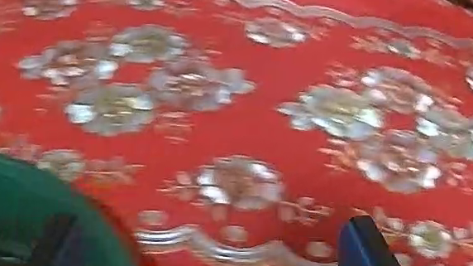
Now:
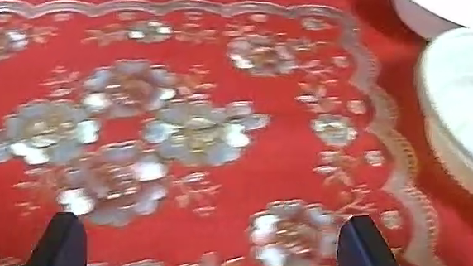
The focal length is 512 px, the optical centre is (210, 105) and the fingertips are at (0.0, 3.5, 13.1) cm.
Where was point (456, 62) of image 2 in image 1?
out of view
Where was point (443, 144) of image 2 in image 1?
out of view
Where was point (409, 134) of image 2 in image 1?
out of view
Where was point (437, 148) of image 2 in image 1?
out of view
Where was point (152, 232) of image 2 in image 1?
[433, 201]
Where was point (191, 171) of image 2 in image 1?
[454, 161]
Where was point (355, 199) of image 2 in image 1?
out of view
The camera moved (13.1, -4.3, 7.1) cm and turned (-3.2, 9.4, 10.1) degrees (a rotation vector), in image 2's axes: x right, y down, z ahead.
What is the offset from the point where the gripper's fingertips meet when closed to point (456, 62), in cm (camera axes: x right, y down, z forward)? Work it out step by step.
In image 1: out of view, so can't triangulate
Depth ≈ 32.6 cm
Right of the camera ≈ 17.1 cm
Down from the camera ≈ -3.0 cm
Offset = (right, down, depth) - fingertips = (17.1, -3.0, 32.6) - (0.0, 3.5, 13.1) = (17.1, -6.5, 19.5) cm
Between the fingers? no
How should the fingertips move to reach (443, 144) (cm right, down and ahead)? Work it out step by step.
In image 1: out of view, so can't triangulate
Depth ≈ 27.1 cm
Right of the camera ≈ 13.3 cm
Down from the camera ≈ 2.3 cm
Offset = (right, down, depth) - fingertips = (13.3, 2.3, 27.1) - (0.0, 3.5, 13.1) = (13.3, -1.2, 14.0) cm
Between the fingers? no
